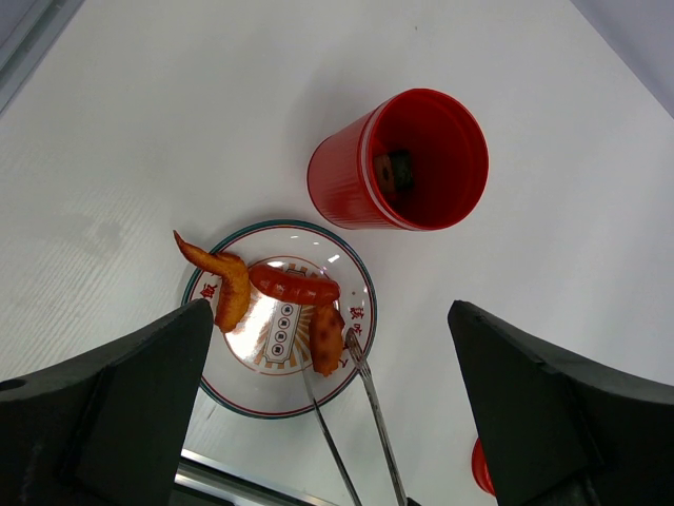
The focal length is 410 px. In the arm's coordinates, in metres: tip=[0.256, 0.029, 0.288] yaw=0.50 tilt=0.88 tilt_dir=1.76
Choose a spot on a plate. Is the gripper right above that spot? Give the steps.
Plate: at (251, 376)
Where the gripper would land: (239, 265)
Offset right in the image ≈ 0.015 m
Offset up in the image ≈ -0.114 m
Image right, in the arm's axes = (cos(yaw), sin(yaw)) = (cos(0.50), sin(0.50)) = (0.878, 0.479)
Image up, in the arm's axes = (-sin(yaw), cos(yaw)) = (-0.479, 0.878)
Move = offset right × image right + offset up × image up = 0.015 × (0.878, 0.479) + (-0.114) × (-0.479, 0.878) = (0.068, -0.093) m
Goal = tip + move = (0.256, 0.029) + (0.068, -0.093) = (0.324, -0.064) m
Distance to move = √(0.068² + (-0.093)²) = 0.115 m
Lined up (within 0.02 m)? 0.115 ≥ 0.02, so no
